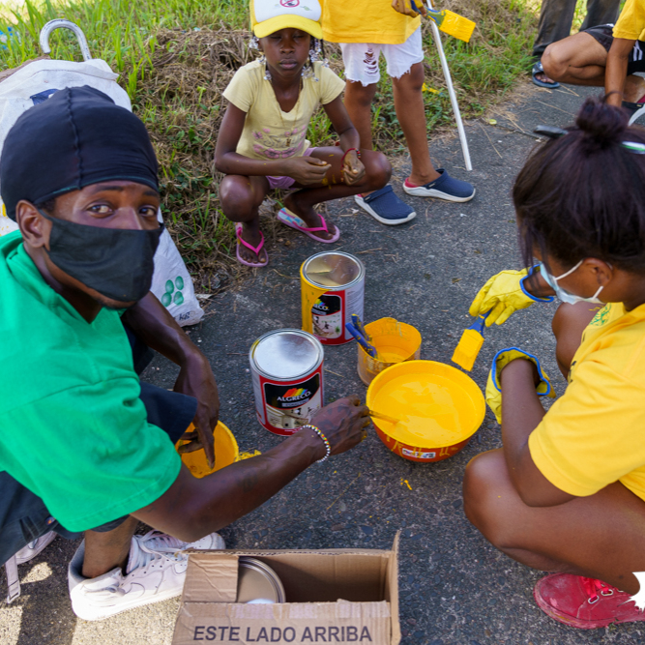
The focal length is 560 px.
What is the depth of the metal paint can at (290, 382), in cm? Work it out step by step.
Edge pixels: (286, 328), (286, 436)
Real size: about 39.7 cm
Size in the image = 436 - 328 = 108 px
Distance = focal length * real size / size in the image = 560 * 39.7 / 108 = 205.9 cm
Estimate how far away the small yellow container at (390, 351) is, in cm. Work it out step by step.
Edge pixels: (369, 323), (369, 384)
Real size: about 27.6 cm
Size in the image = 384 - 323 = 61 px
Distance = focal length * real size / size in the image = 560 * 27.6 / 61 = 253.4 cm
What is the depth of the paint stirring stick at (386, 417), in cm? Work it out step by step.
Edge pixels: (369, 412), (399, 421)
Real size: about 11.3 cm
Size in the image = sqrt((399 - 369)^2 + (421 - 412)^2) = 31 px
Distance = focal length * real size / size in the image = 560 * 11.3 / 31 = 204.1 cm
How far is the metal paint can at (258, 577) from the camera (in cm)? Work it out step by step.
Edge pixels: (237, 592), (285, 592)
Real size: about 12.9 cm
Size in the image = 285 - 237 = 48 px
Distance = focal length * real size / size in the image = 560 * 12.9 / 48 = 150.5 cm
